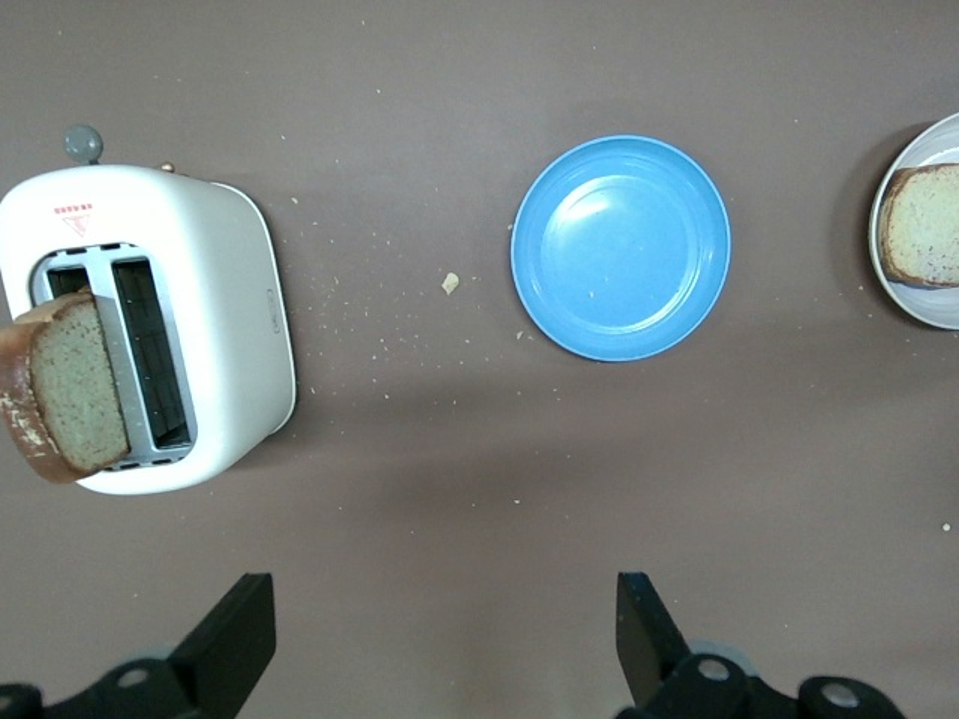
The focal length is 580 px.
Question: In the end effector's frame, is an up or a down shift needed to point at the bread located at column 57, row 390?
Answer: Up.

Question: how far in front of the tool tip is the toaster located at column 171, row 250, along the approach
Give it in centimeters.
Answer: 21.8 centimeters.

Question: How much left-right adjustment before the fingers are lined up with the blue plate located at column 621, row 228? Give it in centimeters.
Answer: Right by 13.4 centimeters.

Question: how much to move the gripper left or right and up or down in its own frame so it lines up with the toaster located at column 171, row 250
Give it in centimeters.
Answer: Left by 19.2 centimeters, then up by 11.7 centimeters.

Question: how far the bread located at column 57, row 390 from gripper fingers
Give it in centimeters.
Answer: 29.5 centimeters.

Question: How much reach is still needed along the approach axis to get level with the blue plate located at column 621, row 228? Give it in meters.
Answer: 0.380 meters.

